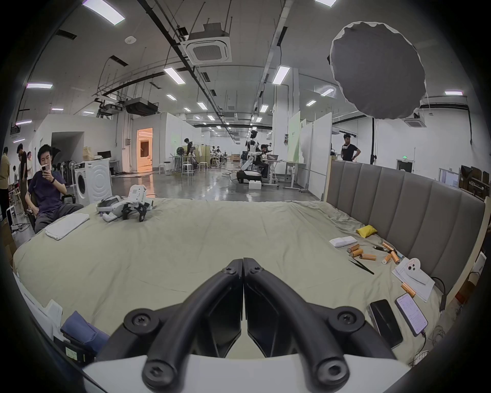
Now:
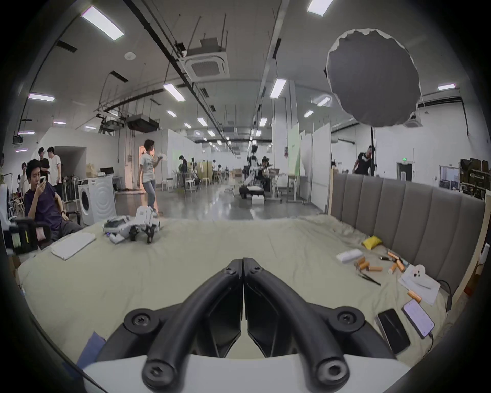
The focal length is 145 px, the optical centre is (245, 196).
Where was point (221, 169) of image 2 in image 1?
[219, 154]
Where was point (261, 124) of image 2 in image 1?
[262, 111]
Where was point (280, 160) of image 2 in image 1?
[279, 147]
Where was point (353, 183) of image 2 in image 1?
[351, 170]
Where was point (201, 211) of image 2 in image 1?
[197, 194]
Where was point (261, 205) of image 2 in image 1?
[258, 190]
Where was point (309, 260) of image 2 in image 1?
[301, 243]
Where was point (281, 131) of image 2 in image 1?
[282, 118]
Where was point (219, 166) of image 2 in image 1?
[218, 150]
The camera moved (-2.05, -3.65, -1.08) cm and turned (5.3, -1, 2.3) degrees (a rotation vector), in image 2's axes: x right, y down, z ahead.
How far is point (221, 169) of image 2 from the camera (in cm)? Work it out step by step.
Same point in image 1: (219, 154)
Lens distortion: small
Without the rotation = (219, 154) rotated by (-5.3, 1, -2.3) degrees = (221, 169)
Parallax in x = 221 - 221 = 0 px, too small to triangulate
Depth ≈ 675.2 cm
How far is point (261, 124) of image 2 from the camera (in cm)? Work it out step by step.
Same point in image 1: (262, 111)
Lens distortion: too large to triangulate
Depth ≈ 661.1 cm
